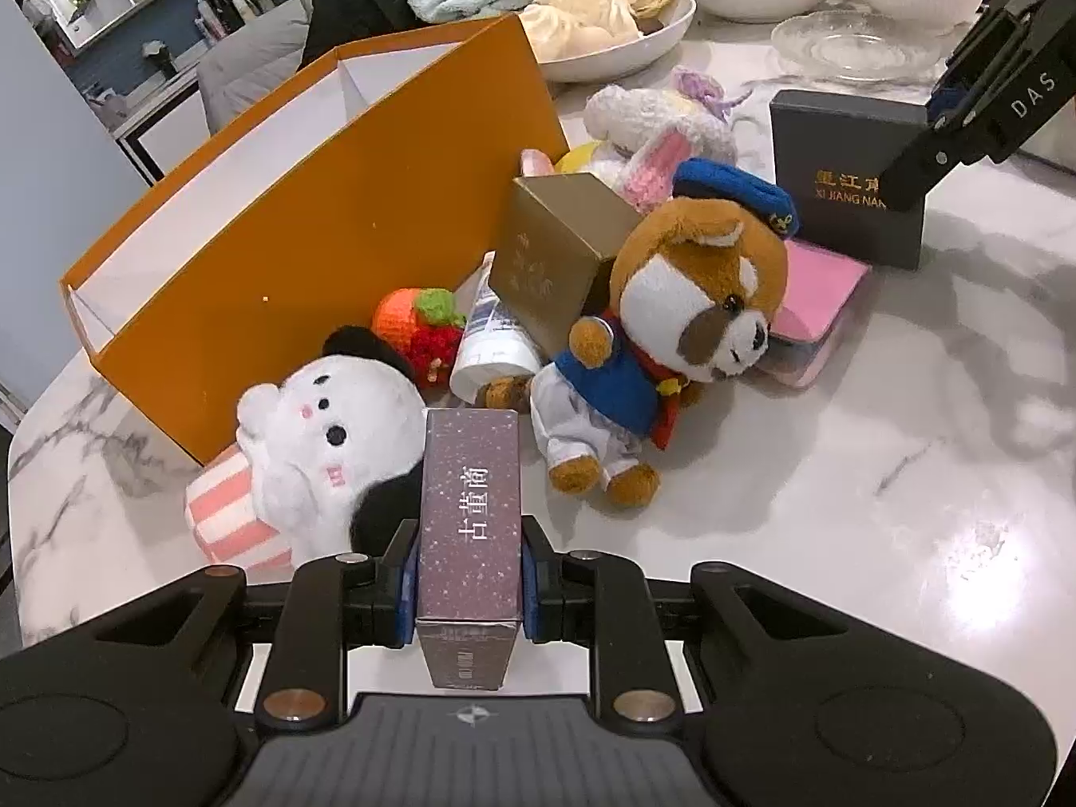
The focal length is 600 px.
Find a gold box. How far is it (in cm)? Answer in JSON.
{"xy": [560, 255], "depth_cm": 19.3}
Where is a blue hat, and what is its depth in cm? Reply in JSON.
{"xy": [727, 187], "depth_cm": 14.8}
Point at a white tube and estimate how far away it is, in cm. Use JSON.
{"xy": [492, 350], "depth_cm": 22.7}
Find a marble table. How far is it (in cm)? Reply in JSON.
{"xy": [832, 494], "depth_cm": 17.7}
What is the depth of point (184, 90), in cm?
162.9
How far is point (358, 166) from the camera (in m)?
0.268
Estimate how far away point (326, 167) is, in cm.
25.8
